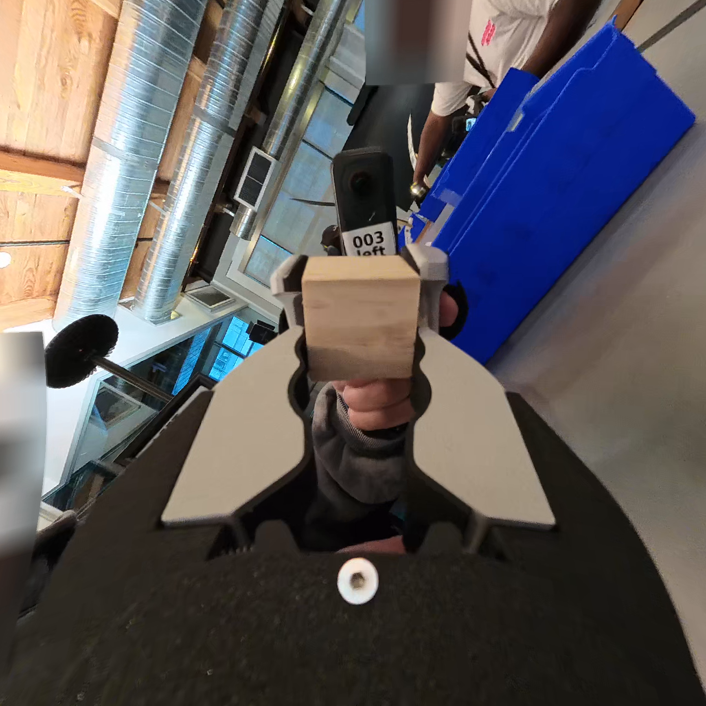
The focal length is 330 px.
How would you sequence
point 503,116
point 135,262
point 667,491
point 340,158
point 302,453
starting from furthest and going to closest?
1. point 135,262
2. point 503,116
3. point 340,158
4. point 667,491
5. point 302,453

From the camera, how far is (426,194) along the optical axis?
1.590 meters

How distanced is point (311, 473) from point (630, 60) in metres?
0.363

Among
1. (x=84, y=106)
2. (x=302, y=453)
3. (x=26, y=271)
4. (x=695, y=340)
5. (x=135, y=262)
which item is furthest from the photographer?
(x=135, y=262)

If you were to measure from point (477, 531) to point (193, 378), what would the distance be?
839mm

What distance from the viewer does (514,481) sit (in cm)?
6.7

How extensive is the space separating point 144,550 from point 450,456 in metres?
0.061

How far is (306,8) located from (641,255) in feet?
17.163

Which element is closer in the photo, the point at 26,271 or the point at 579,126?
the point at 579,126

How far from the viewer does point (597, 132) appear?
10.13 inches

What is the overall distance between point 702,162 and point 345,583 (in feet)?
1.129

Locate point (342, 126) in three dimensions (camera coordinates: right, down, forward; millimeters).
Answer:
(-136, -3175, 4622)

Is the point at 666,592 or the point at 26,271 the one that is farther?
the point at 26,271

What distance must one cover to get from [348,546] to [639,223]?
0.466 metres

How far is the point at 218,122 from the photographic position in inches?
116.45

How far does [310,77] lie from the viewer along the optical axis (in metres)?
3.921

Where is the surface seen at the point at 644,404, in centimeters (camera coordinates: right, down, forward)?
(15.3, 2.7, 16.7)

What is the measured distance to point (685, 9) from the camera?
37.6 centimetres

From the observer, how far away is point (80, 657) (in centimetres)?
4.5

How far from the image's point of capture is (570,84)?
0.806 feet

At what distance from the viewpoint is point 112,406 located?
386.0cm

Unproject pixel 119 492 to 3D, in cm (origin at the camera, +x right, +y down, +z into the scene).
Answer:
(-4.6, 2.8, 6.6)
